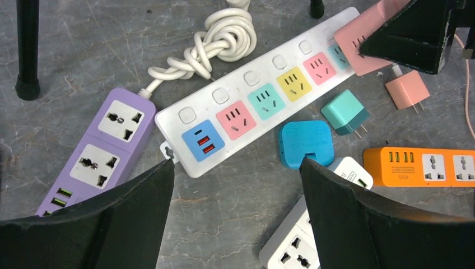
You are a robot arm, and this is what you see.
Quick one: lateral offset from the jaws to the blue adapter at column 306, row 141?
8.0 cm to the right
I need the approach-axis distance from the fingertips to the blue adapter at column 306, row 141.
9.9 cm
